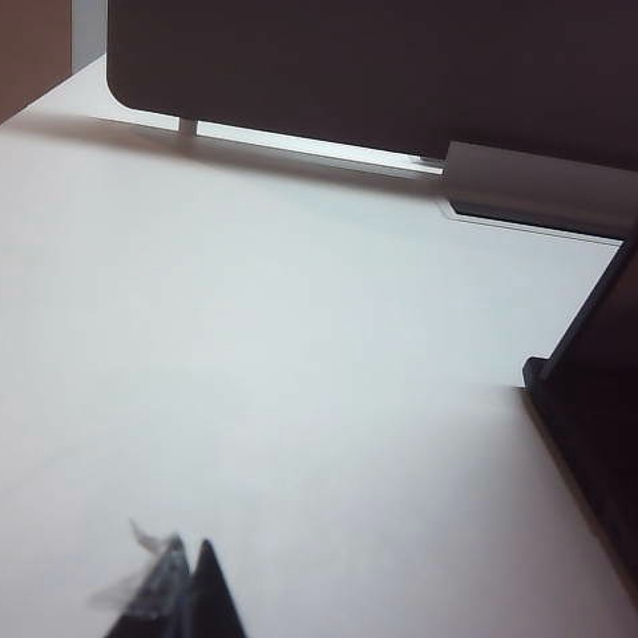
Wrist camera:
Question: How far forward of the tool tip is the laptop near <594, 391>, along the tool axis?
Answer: 23.3 cm.

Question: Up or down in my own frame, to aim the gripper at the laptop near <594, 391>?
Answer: Down.

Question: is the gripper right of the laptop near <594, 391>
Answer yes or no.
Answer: No.

